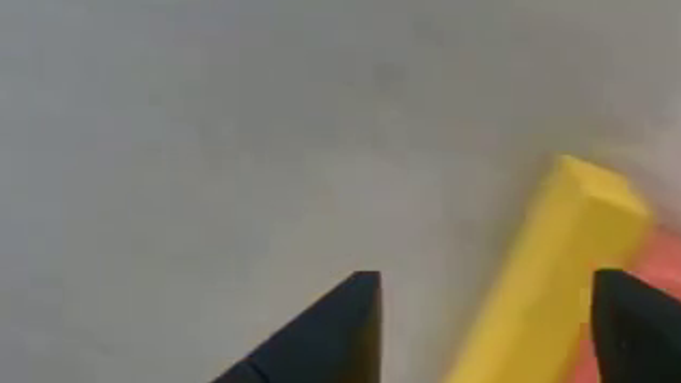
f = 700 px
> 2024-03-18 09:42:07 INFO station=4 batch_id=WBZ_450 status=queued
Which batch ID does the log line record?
WBZ_450
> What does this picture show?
A blurry close-up shows a yellow block beside something red on a plain grey surface, with two dark gripper fingers at the bottom of the view.
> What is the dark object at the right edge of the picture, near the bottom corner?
It is one of the gripper's fingers.
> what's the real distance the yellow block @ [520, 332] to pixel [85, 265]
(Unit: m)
0.099
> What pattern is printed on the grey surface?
None; it looks plain.
